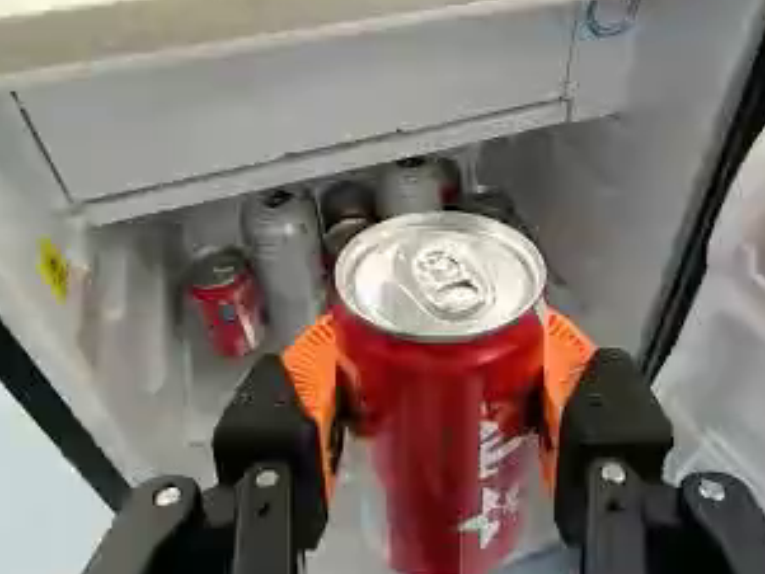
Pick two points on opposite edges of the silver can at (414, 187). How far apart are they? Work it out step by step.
Actual size ≈ 6.0 cm
Endpoints: (377, 187), (443, 187)
Size in pixels = 443 − 377 = 66 px
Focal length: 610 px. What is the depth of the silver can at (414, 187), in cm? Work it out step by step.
Distance = focal length × actual size / size in pixels = 610 × 6.0 / 66 = 55.5 cm
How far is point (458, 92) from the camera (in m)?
0.38
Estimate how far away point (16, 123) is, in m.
0.29
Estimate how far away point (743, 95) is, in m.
0.36
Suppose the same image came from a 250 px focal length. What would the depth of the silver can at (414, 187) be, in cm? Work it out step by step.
Distance = focal length × actual size / size in pixels = 250 × 6.0 / 66 = 22.7 cm
